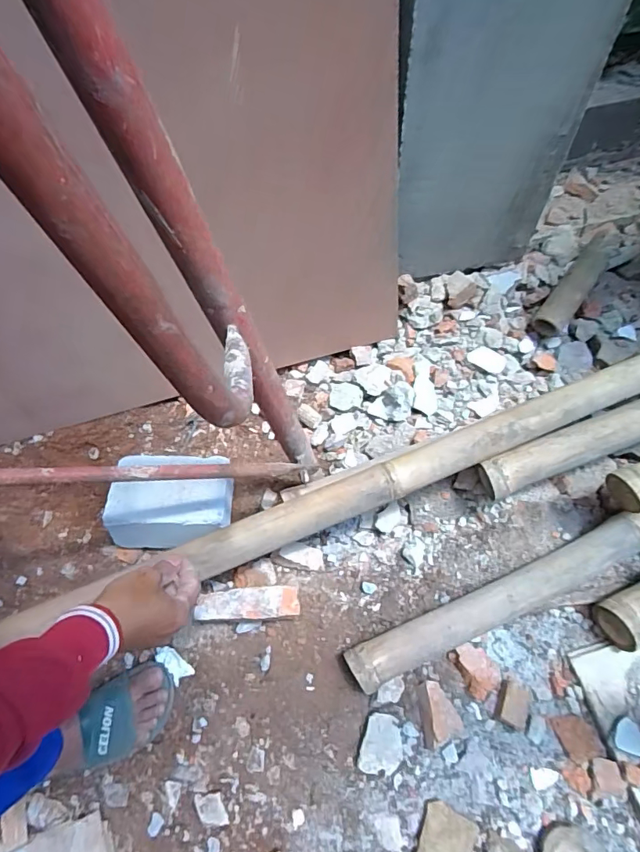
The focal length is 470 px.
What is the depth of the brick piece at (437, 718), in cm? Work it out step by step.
Opposite edges: (428, 680), (441, 747)
Actual size ≈ 10.3 cm
Size in the image = sqrt((441 - 428)^2 + (747 - 680)^2) = 68 px
Distance from the camera = focal length * actual size / size in the image = 470 * 10.3 / 68 = 71.2 cm
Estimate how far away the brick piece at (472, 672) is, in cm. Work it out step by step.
Opposite edges: (459, 647), (486, 700)
Actual size ≈ 9.2 cm
Size in the image = sqrt((486 - 459)^2 + (700 - 647)^2) = 59 px
Distance from the camera = focal length * actual size / size in the image = 470 * 9.2 / 59 = 73.3 cm
